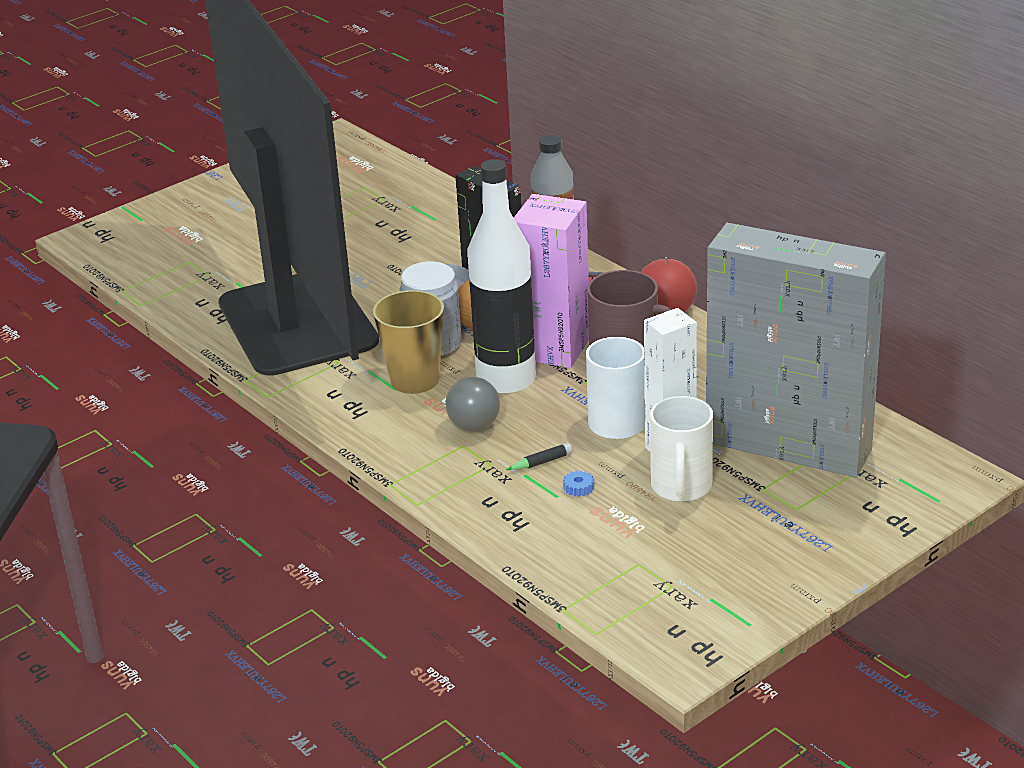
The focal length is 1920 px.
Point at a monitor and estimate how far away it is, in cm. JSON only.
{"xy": [284, 200], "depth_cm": 242.8}
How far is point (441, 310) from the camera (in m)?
2.375
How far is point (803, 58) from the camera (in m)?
2.721
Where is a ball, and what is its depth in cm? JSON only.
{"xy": [472, 404], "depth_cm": 229.8}
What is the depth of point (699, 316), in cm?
253.4
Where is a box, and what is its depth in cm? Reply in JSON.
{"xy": [557, 276], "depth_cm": 237.5}
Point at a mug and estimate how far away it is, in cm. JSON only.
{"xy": [681, 448], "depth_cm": 214.8}
